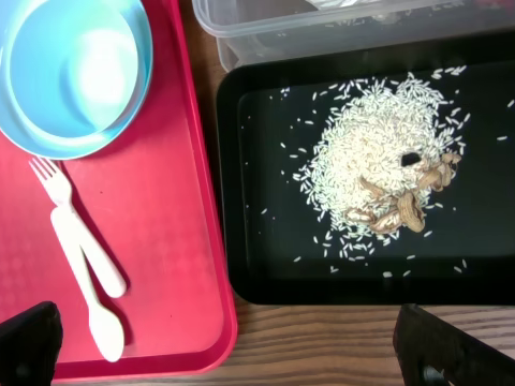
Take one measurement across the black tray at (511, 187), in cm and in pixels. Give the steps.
Real size ≈ 19.5 cm
Edge pixels: (395, 46), (395, 302)
Size in the image = 302 − 46 = 256 px
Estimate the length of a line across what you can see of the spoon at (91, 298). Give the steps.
Real size ≈ 15.7 cm
Edge pixels: (52, 210), (119, 358)
Size in the image = √((119 − 52)² + (358 − 210)²) = 162 px
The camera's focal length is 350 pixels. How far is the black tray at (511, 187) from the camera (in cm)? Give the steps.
Distance = focal length × real size ÷ size in the image = 350 × 19.5 ÷ 256 = 26.7 cm
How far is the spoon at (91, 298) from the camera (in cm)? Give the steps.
Distance = focal length × real size ÷ size in the image = 350 × 15.7 ÷ 162 = 33.9 cm
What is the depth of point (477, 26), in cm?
21.9
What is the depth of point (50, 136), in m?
0.33
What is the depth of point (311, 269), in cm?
29.9
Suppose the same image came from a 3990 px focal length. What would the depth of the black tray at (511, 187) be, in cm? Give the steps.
Distance = focal length × real size ÷ size in the image = 3990 × 19.5 ÷ 256 = 303.9 cm
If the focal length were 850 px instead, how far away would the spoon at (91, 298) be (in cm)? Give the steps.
Distance = focal length × real size ÷ size in the image = 850 × 15.7 ÷ 162 = 82.4 cm
